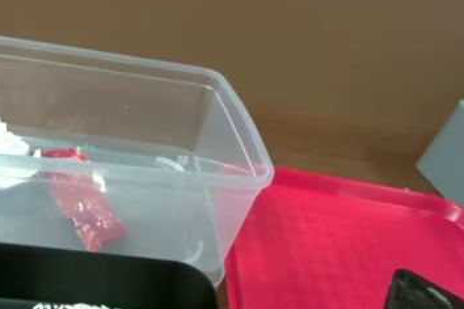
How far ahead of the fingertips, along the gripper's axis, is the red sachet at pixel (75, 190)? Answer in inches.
approx. 5.6 inches
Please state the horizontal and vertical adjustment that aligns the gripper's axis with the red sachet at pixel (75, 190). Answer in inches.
2.5 inches left, 2.6 inches down
